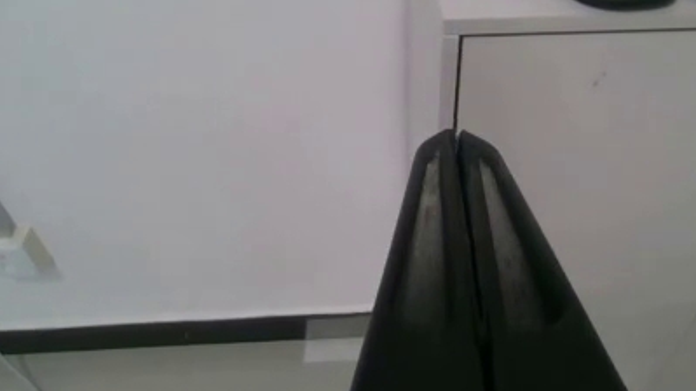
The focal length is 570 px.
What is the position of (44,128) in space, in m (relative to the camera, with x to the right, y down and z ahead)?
(-0.381, -0.085, 0.756)

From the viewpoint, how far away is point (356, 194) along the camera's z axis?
834mm

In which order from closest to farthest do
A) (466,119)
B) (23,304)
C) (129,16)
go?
(466,119) → (129,16) → (23,304)

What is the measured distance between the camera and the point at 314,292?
1.00 metres

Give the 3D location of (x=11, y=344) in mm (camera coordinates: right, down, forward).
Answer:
(-594, 264, 1080)

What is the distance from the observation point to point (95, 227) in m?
0.89

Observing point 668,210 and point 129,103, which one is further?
point 129,103

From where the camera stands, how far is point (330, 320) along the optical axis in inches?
41.45

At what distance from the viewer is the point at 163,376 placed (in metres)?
1.05

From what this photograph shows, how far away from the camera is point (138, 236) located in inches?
35.32

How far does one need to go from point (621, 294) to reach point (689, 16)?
0.28m

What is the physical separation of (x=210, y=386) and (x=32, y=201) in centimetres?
42.7

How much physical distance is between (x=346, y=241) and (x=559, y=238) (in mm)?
497

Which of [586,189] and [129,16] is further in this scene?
[129,16]

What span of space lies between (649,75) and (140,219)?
73.6cm

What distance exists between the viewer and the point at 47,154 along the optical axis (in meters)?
0.79

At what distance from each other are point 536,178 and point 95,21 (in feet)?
1.70

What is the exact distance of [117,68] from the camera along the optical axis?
2.280ft

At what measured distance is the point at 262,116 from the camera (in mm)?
739

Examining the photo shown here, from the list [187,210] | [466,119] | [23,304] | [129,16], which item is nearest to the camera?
[466,119]

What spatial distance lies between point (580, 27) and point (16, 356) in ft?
3.74

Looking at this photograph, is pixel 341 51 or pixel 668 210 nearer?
pixel 668 210

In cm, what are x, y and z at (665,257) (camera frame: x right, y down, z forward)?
(27.4, 5.4, 47.0)
